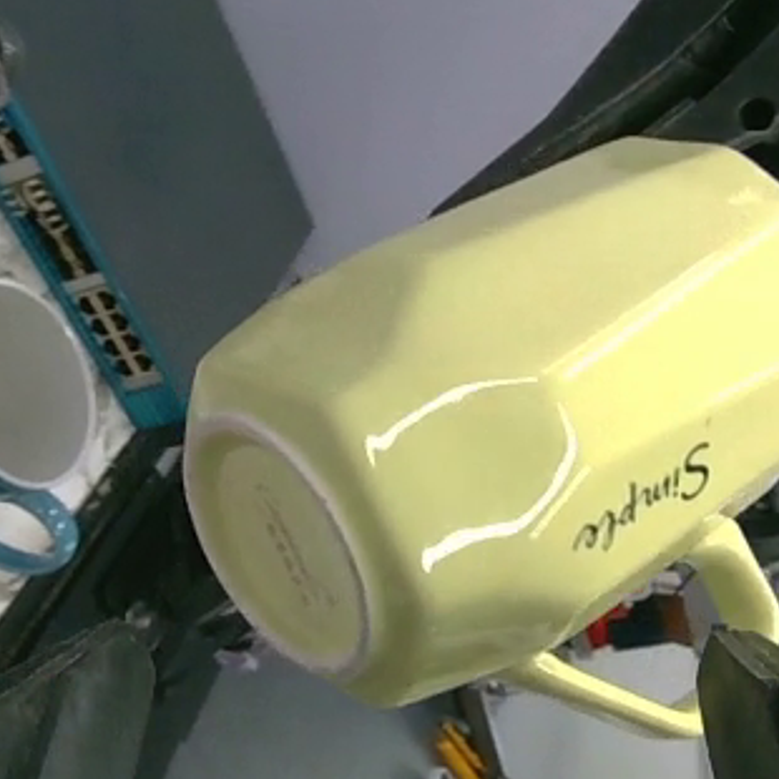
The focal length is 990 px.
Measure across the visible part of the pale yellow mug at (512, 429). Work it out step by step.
True size ~ 9.2 cm
Endpoints: (485, 676), (540, 174)
Size in the image = sqrt((540 - 485)**2 + (676 - 174)**2) = 505 px
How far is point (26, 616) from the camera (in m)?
0.507
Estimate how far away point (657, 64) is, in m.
0.229
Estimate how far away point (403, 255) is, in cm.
15.7
